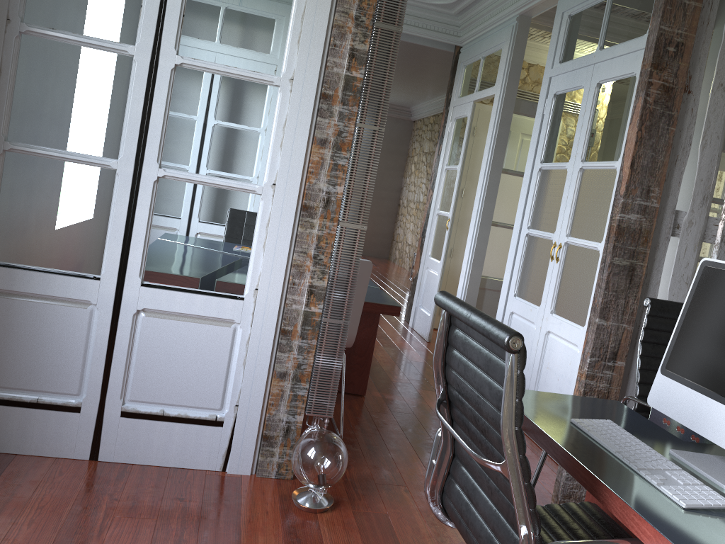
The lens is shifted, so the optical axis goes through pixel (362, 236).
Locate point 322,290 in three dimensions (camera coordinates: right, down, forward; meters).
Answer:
(-0.16, 0.22, 2.55)

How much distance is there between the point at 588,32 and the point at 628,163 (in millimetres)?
1443

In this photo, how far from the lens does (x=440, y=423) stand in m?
1.60

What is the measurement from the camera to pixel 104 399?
2.45 meters

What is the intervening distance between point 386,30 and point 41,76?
1.31 meters

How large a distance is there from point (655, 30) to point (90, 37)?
2.26 m

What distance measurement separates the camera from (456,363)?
148cm

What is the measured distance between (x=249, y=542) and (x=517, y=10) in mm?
4147

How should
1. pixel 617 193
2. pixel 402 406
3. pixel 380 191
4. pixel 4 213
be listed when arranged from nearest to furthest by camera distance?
1. pixel 4 213
2. pixel 617 193
3. pixel 402 406
4. pixel 380 191

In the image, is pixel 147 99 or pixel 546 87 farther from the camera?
pixel 546 87

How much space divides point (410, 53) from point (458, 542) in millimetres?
6325

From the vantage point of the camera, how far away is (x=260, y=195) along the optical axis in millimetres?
2499

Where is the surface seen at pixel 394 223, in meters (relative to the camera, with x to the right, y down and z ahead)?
(0.63, -0.27, 12.56)

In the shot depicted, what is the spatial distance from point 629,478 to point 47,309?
2.08 m

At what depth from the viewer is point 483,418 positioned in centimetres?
135

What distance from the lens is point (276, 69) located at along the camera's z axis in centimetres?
246

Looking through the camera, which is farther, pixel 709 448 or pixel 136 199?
pixel 136 199

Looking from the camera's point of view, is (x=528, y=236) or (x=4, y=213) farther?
(x=528, y=236)

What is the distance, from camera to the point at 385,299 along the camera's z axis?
350 cm

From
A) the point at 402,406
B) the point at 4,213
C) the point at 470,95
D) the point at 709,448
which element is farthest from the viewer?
the point at 470,95

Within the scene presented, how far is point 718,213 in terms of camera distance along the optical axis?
551cm

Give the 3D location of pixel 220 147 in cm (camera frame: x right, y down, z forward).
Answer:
(-56, -35, 245)

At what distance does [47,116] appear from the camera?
233 cm
